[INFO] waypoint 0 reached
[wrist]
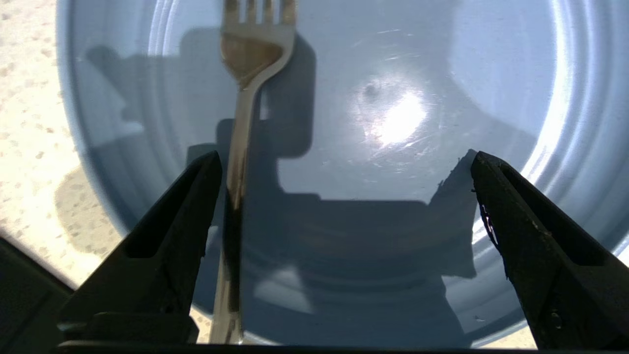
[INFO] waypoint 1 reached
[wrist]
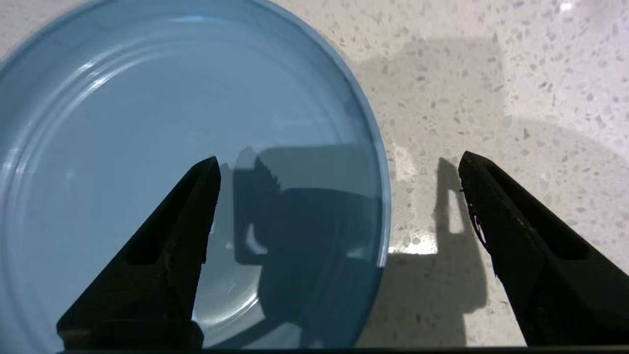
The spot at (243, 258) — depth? 14.6 cm
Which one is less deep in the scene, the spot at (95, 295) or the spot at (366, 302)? the spot at (95, 295)
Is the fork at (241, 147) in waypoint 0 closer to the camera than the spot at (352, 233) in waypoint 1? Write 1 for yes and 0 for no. 1
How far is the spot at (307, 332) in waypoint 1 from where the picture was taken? 13.3 cm
